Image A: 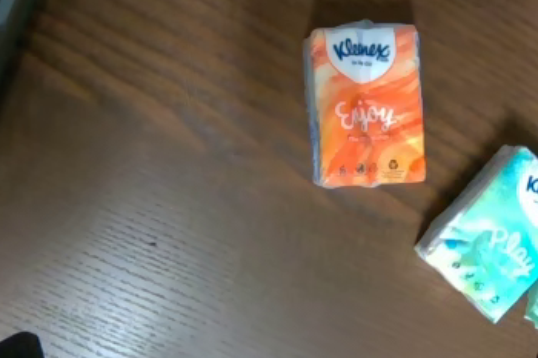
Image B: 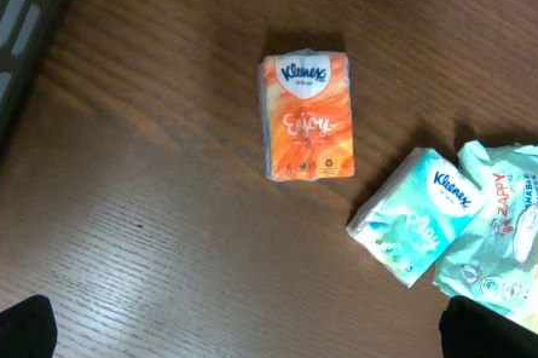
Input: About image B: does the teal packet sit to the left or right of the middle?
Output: Right.
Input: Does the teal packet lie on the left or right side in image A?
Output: Right.
